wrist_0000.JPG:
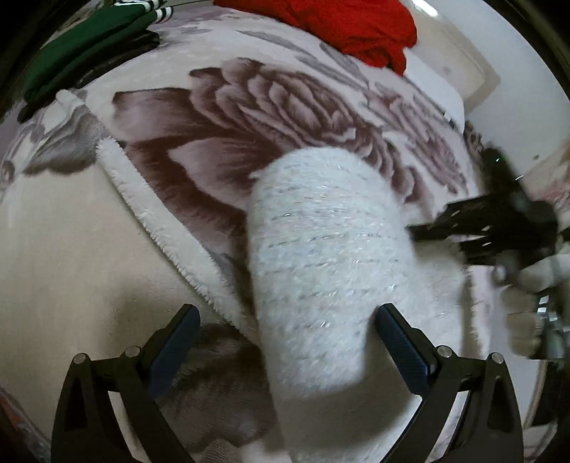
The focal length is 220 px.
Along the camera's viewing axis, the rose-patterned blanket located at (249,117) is 24.6 centimeters out.
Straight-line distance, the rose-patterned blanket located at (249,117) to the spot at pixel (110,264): 23.0 centimeters.
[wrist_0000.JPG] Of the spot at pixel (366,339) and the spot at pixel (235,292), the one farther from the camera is the spot at pixel (235,292).
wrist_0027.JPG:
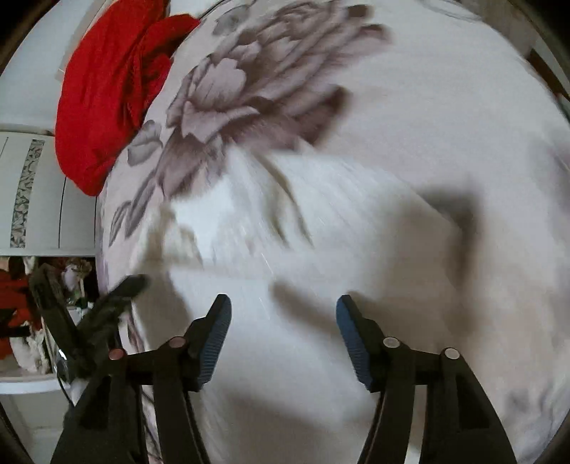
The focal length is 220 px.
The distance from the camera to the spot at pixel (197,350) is 7.5 centimeters.
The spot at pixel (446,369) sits 5.6 centimeters from the camera.
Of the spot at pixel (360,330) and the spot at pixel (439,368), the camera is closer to the spot at pixel (439,368).
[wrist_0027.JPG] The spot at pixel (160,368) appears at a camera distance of 6.2 centimeters.
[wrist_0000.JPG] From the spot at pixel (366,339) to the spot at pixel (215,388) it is 12.6 centimeters.
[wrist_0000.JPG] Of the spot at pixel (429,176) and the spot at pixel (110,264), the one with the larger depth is the spot at pixel (429,176).
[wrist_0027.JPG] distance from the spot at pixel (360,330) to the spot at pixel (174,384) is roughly 7.6 centimeters
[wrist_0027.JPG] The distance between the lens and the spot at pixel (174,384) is 5.5 centimeters.
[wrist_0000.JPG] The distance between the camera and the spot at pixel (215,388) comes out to 14.6 centimeters.
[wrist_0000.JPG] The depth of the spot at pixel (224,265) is 18.0 centimeters.
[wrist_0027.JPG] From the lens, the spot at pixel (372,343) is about 7.8 centimeters away.
